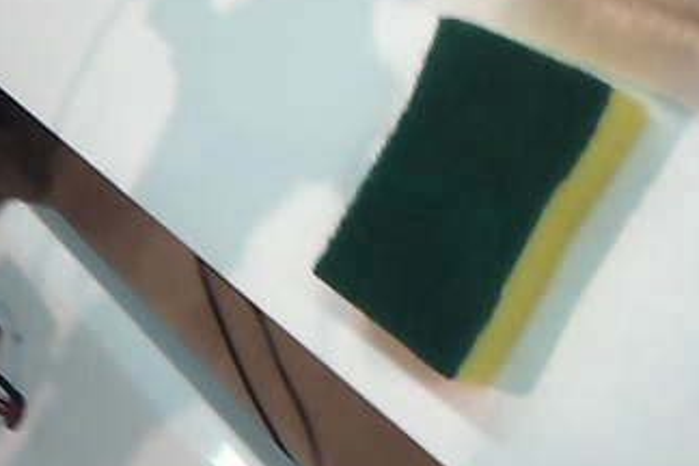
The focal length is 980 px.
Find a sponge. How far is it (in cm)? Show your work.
Location: (508, 141)
Opposite edges: (403, 344), (549, 57)
Apparent size = sqrt((549 - 403)**2 + (344 - 57)**2) = 322 px
Physical size ~ 10.0 cm
Distance from the camera = focal length * physical size / apparent size = 980 * 10.0 / 322 = 30.4 cm
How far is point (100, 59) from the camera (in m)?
0.511
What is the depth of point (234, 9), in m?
0.445
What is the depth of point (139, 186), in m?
0.470
